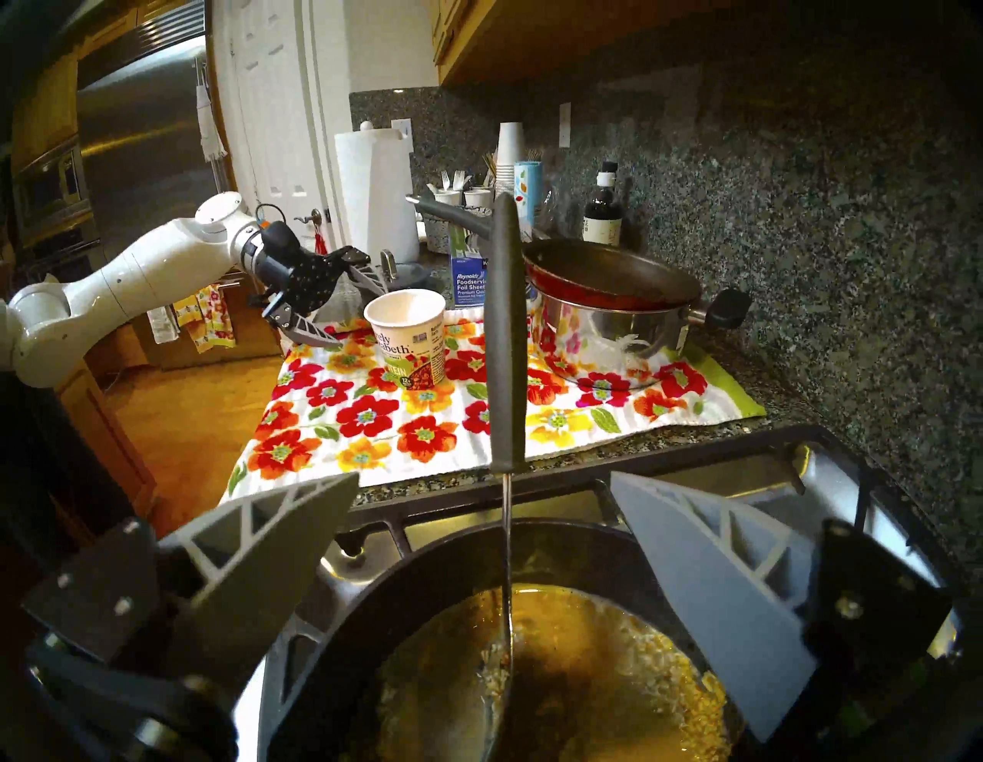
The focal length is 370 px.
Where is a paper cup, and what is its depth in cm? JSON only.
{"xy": [411, 329], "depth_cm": 38.3}
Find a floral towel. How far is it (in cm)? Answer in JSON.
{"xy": [339, 416], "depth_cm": 39.7}
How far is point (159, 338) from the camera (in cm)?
206.2
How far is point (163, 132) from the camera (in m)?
1.604
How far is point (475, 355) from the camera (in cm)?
49.8
